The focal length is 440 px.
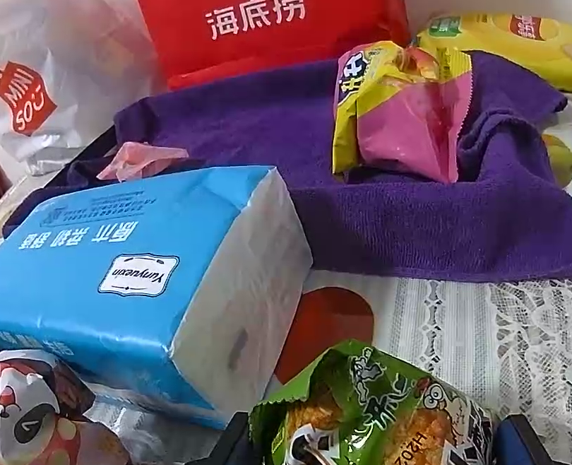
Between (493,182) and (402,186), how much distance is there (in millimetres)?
35

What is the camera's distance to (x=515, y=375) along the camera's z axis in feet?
0.405

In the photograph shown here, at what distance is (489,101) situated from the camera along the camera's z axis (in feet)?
0.697

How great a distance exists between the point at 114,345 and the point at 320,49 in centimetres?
30.0

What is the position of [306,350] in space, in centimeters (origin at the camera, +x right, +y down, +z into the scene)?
(0.7, 4.4, 15.9)

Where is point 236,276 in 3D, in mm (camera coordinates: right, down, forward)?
(-15, 13, 132)

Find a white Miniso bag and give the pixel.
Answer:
[26,63]

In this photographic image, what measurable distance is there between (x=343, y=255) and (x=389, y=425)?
105 millimetres

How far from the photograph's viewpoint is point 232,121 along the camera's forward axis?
374mm

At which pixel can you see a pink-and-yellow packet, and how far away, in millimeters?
(407, 112), 203 millimeters

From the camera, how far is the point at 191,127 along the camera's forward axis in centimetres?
39.6

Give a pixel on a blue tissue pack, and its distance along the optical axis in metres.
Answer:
(146, 282), 0.124 metres

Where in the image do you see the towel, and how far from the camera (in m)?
(443, 211), 0.155 m

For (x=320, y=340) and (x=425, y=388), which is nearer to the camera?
(x=425, y=388)

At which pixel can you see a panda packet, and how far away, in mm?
[26,430], 100 mm

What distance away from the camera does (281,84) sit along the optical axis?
0.362m

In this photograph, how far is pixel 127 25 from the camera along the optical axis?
16.88 inches

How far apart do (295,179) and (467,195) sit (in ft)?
0.392

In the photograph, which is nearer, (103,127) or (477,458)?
(477,458)

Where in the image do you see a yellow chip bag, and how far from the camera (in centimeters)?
[520, 42], 29.9 centimeters

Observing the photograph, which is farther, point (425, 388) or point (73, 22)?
point (73, 22)

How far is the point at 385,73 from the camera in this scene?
206 mm

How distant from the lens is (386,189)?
0.536ft
